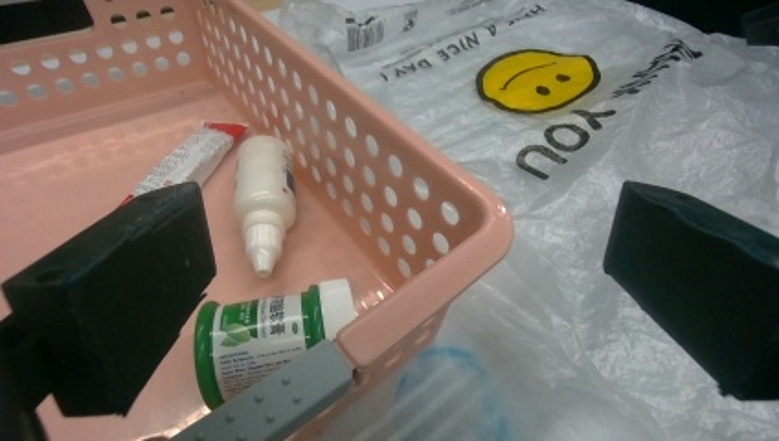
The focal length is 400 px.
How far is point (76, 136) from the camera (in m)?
0.255
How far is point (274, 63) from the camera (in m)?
0.202
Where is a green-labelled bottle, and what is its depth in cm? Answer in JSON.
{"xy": [261, 335], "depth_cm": 13.6}
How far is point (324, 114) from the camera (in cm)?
18.2
